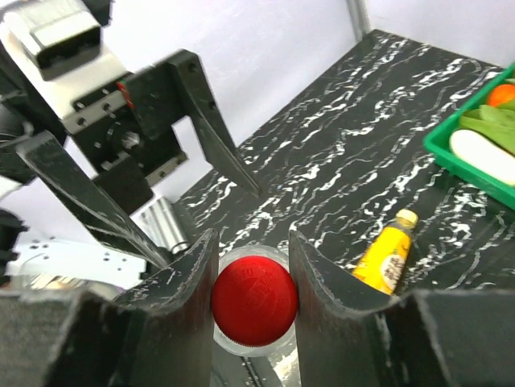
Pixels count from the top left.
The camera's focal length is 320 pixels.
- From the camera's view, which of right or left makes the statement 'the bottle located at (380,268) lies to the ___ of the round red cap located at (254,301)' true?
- right
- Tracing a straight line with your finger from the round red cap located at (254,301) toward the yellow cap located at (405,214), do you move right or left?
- right
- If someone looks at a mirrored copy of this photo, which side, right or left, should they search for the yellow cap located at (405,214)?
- left
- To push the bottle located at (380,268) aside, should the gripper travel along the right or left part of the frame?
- right
